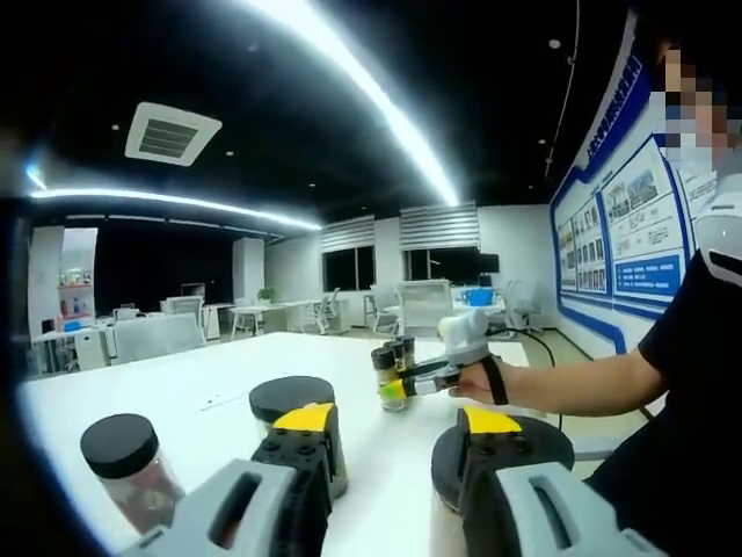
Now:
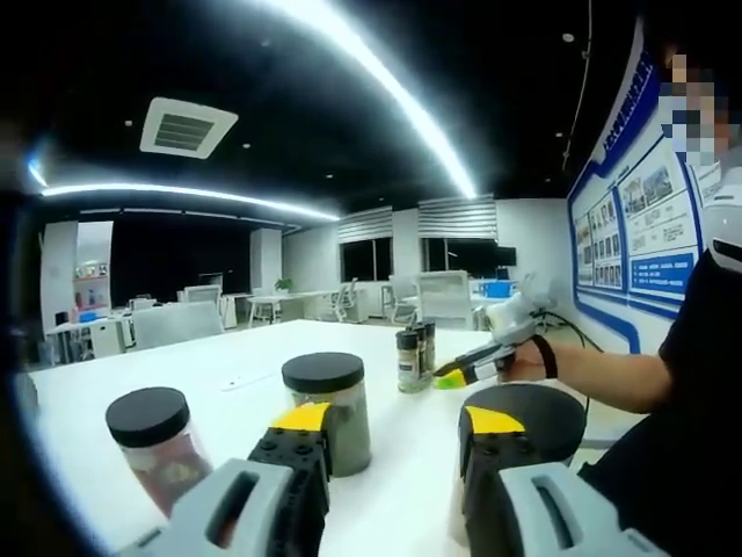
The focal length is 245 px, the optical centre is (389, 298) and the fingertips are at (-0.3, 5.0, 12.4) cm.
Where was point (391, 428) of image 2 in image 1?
[369, 451]
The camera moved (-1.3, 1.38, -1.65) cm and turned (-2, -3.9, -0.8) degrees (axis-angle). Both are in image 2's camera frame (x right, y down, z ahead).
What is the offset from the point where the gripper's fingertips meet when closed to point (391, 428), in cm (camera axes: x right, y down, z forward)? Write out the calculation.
Match in image 1: (369, 451)
Lens distortion: too large to triangulate
Estimated depth ≈ 30.6 cm
Right of the camera ≈ 0.3 cm
Down from the camera ≈ 18.1 cm
Offset = (right, down, depth) - fingertips = (0.3, 18.1, 30.6) - (-0.3, 5.0, 12.4) = (0.6, 13.1, 18.2) cm
Would the fingertips close on that exact spot? no
